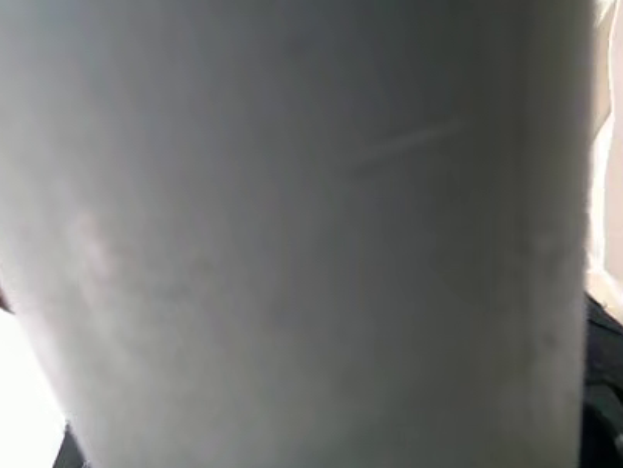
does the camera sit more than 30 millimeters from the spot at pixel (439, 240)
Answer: yep
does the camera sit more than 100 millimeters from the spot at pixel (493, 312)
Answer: nope
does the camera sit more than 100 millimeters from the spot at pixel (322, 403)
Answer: nope
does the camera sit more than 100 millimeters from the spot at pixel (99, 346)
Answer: nope
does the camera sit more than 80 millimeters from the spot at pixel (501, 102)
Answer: nope
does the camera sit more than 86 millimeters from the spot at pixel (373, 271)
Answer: nope
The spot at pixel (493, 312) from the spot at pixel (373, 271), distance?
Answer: 14 millimeters
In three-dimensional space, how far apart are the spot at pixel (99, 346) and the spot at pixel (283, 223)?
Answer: 24 millimeters
